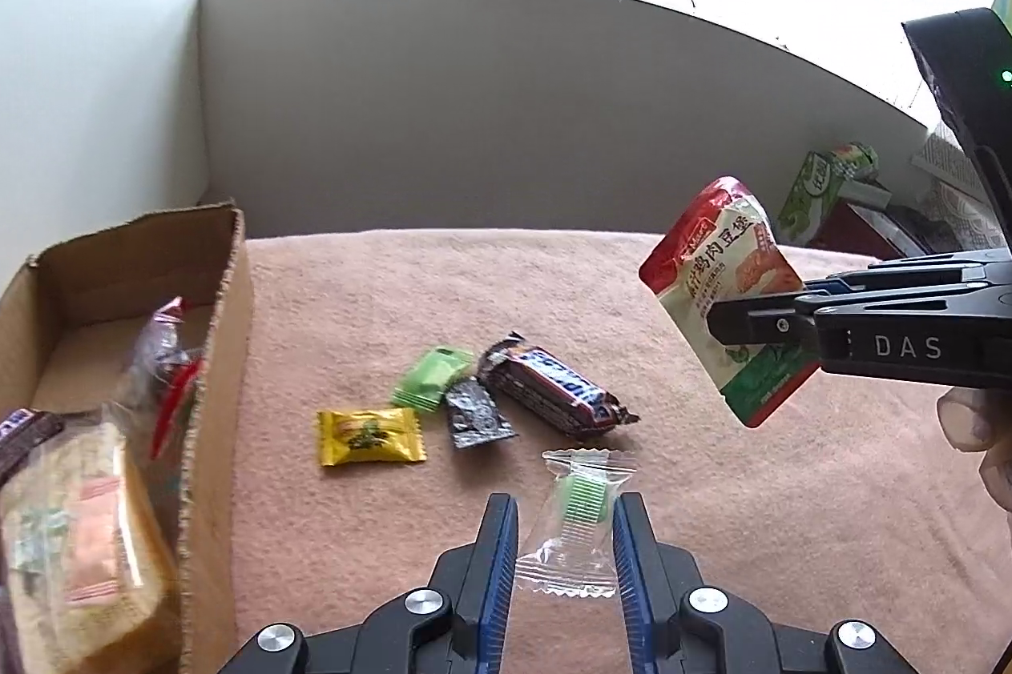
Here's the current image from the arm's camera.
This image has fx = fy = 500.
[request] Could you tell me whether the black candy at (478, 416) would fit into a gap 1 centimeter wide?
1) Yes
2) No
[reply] 2) No
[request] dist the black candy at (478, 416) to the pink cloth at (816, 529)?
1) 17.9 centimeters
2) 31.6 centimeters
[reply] 1) 17.9 centimeters
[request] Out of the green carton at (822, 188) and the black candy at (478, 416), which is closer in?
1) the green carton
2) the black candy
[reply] 2) the black candy
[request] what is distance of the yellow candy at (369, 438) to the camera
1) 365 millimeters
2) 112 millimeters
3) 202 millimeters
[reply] 3) 202 millimeters
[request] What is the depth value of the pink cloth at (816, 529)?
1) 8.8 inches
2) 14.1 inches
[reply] 1) 8.8 inches
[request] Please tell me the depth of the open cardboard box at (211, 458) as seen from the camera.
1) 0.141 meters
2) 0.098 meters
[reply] 1) 0.141 meters
